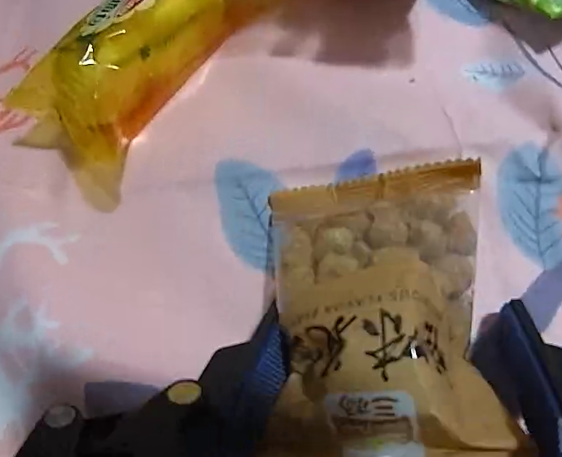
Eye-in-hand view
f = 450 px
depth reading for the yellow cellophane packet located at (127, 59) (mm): 147
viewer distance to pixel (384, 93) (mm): 153
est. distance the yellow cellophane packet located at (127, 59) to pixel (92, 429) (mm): 121
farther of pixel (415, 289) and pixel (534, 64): pixel (534, 64)
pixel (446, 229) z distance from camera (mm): 106
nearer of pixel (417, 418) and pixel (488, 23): pixel (417, 418)
